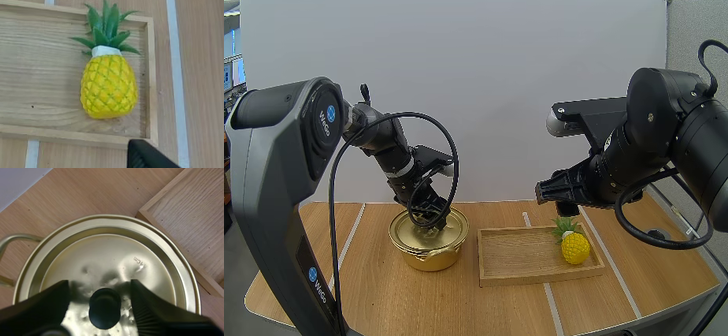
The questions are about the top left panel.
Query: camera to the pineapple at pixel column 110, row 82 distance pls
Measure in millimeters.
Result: Approximately 317 mm
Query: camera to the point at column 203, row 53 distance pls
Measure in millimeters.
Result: Approximately 433 mm
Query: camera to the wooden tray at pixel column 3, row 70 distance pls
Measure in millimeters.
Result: Approximately 358 mm
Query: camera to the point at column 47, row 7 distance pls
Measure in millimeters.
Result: Approximately 382 mm
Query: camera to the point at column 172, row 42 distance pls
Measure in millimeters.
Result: Approximately 429 mm
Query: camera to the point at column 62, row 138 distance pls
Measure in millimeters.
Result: Approximately 332 mm
